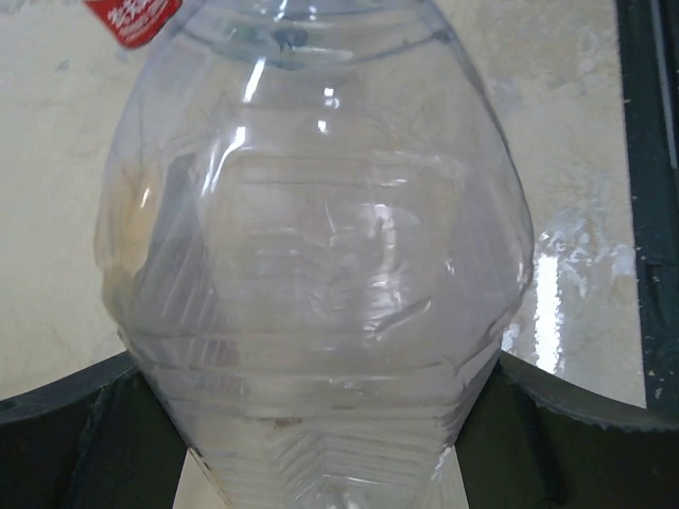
- estimated 3D distance, point column 174, row 459 to point column 107, row 350: 22 cm
- estimated 3D distance, point column 62, row 250 to point column 590, row 231: 40 cm
- estimated 3D distance, point column 475, row 285 to point column 51, row 107: 44 cm
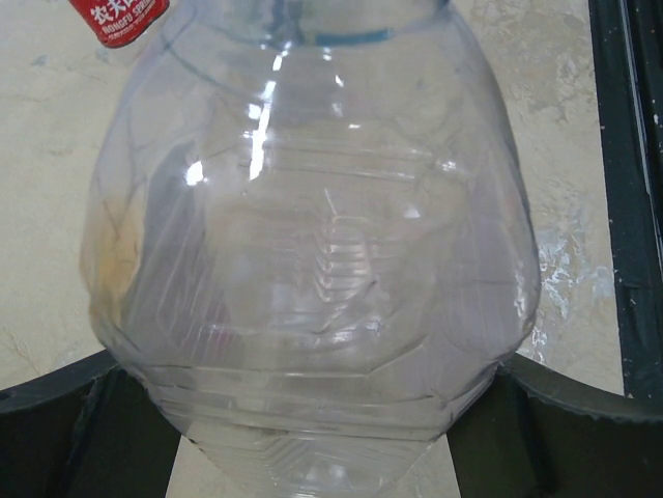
- estimated 3D distance, point column 618, row 403 to point column 539, row 123: 28 cm
- estimated 3D distance, point column 474, row 139 to point column 580, row 122: 8 cm
- estimated 3D distance, point column 524, row 52 to point column 642, row 139: 12 cm
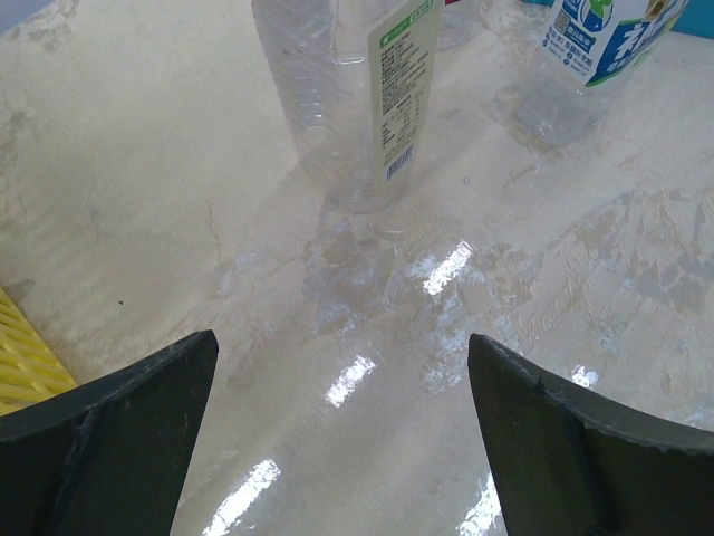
- estimated 3D distance, point column 106, row 259 to point column 75, row 430: 29 cm
- estimated 3D distance, point column 492, row 57 to point column 642, row 348: 28 cm
- estimated 3D distance, point column 193, row 414 to point column 387, row 214: 24 cm
